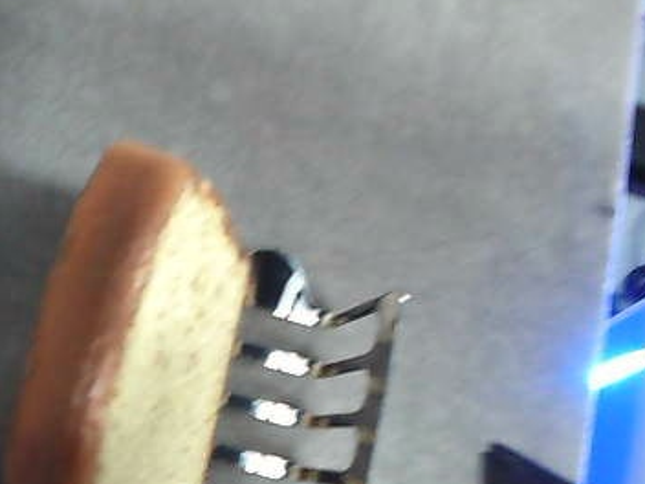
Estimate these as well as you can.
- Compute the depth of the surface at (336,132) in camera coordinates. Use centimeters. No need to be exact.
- 33 centimeters
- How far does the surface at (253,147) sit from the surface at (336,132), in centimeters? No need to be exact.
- 3 centimeters
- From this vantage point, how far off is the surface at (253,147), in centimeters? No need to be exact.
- 32 centimeters
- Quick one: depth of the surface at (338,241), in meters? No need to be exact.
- 0.32 meters
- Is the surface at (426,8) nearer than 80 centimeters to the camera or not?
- yes
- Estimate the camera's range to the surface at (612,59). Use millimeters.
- 358 millimeters
